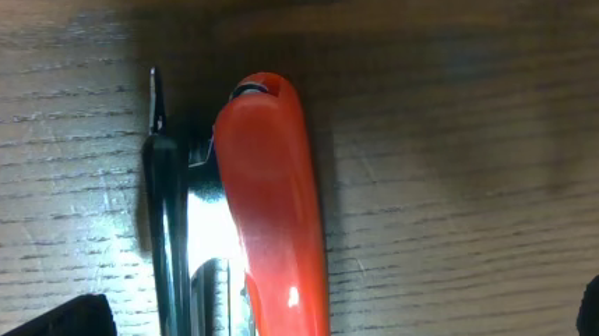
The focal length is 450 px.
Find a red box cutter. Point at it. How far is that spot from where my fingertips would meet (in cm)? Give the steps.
Where the fingertips would meet: pixel (328, 328), depth ~ 9.5 cm
Red box cutter: pixel (236, 198), depth ~ 8.4 cm
Ahead = object depth - fingertip depth = 8.4 - 9.5 = -1.1 cm
Right of the fingertips ~ -1.7 cm
Down from the fingertips ~ -2.8 cm
Total distance = sqrt(ahead**2 + right**2 + down**2) = sqrt((-1.1)**2 + (-1.7)**2 + (-2.8)**2) = 3.5 cm
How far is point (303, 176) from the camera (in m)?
0.086
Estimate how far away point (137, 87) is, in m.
0.098
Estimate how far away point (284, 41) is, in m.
0.096
